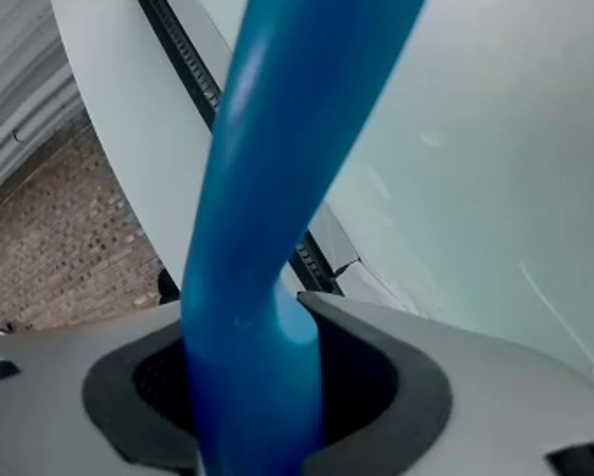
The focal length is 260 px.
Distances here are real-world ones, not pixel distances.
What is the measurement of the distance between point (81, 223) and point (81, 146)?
558 millimetres

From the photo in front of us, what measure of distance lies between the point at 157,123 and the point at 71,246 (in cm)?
182.1

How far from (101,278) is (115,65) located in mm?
1751

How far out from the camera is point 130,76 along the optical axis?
0.44 m

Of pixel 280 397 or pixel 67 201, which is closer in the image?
pixel 280 397

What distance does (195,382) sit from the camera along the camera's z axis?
0.08 m

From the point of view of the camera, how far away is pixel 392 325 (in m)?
0.08

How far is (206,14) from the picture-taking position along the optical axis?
0.35 meters

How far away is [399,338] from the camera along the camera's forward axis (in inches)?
3.07

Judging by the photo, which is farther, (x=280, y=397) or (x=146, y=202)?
(x=146, y=202)

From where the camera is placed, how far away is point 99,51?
422 millimetres

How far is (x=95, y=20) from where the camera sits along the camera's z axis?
1.309 feet

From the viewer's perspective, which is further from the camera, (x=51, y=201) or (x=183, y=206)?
(x=51, y=201)

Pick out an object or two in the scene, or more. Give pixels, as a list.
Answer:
- blue handle (304,113)

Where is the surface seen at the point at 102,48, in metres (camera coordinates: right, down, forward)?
(-0.458, -0.417, 0.420)

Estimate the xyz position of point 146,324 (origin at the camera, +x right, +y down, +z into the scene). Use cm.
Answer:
(-4.5, 2.8, 7.6)

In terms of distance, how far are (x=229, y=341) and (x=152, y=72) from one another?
0.60 m

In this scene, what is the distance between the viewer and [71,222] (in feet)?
5.20
